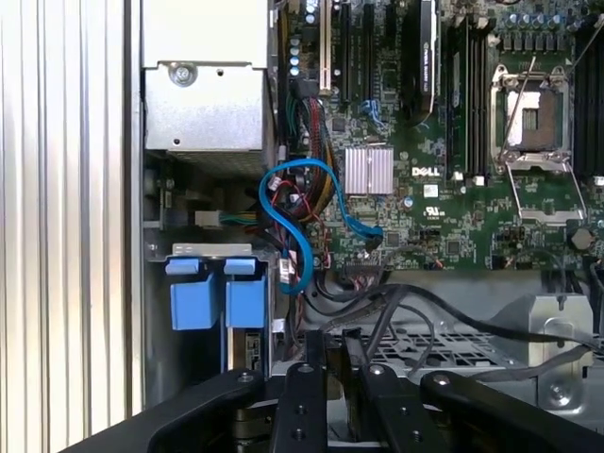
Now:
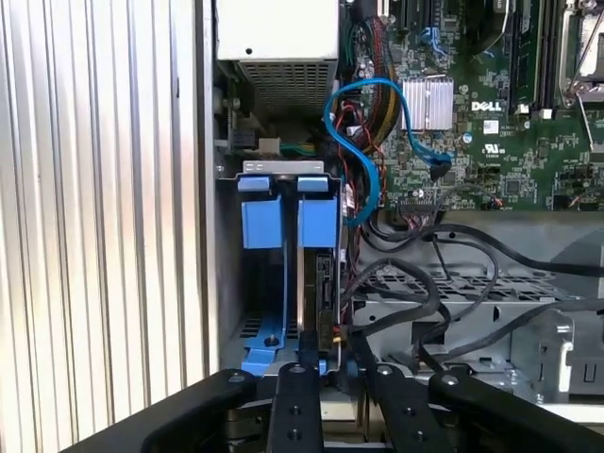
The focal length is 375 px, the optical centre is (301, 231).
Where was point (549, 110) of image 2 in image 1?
[482, 177]
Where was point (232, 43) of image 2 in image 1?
[161, 134]
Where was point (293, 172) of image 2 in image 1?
[222, 254]
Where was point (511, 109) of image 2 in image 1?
[448, 175]
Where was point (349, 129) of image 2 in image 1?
[292, 197]
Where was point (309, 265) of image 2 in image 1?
[238, 344]
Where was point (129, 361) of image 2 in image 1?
[69, 429]
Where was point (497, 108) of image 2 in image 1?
[436, 173]
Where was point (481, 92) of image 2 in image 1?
[420, 158]
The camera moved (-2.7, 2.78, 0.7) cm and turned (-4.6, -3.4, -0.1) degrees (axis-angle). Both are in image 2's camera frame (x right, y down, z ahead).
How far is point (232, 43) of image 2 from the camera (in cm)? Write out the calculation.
Match in image 1: (161, 134)
Lens distortion: small
Without the rotation = (161, 134) rotated by (4.6, 3.4, 0.1) degrees = (183, 103)
Shift in y = 103 - 43 = 60 px
Pixels from centre = 103 - 231 = -128 px
Depth = (focal length * move down - pixels from centre * move ahead) / shift = (375 * 2.78 - (-128) * 0.7) / 60 = (1042.5 - (-89.6)) / 60 = 1132.1 / 60 = 18.9 cm
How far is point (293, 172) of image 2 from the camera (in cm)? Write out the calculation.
Match in image 1: (222, 254)
Lens distortion: small
Without the rotation = (222, 254) rotated by (4.6, 3.4, 0.1) degrees = (245, 224)
Shift in y = 224 - 172 = 52 px
Pixels from centre = 224 - 231 = -7 px
Depth = (focal length * move down - pixels from centre * move ahead) / shift = (375 * 2.78 - (-7) * 0.7) / 52 = (1042.5 - (-4.9)) / 52 = 1047.4 / 52 = 20.1 cm
